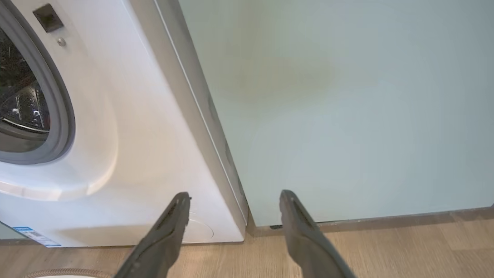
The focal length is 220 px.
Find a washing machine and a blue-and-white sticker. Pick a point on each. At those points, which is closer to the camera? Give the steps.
Washing machine: at (133, 134), depth: about 28.3 cm
Blue-and-white sticker: at (36, 235), depth: about 57.9 cm
Compare the depths: 28.3 < 57.9
Closer: washing machine
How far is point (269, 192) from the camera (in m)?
0.361
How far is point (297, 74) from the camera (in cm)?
21.9
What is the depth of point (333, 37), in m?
0.193
